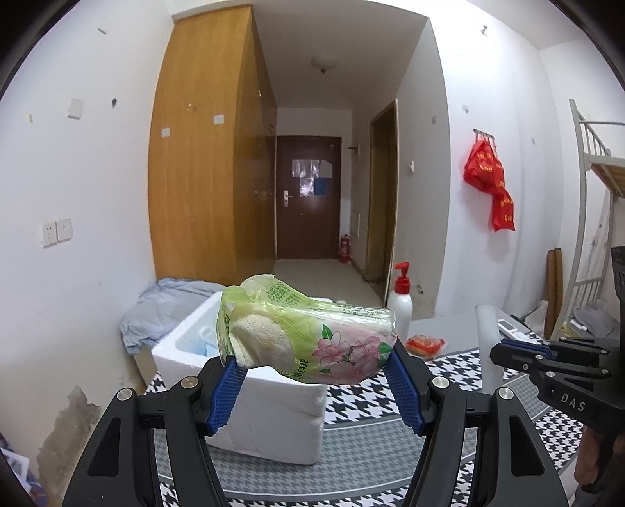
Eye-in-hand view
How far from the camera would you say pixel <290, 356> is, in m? 0.10 m
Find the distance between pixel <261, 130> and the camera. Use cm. 203 cm
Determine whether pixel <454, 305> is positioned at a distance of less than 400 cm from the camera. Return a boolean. True
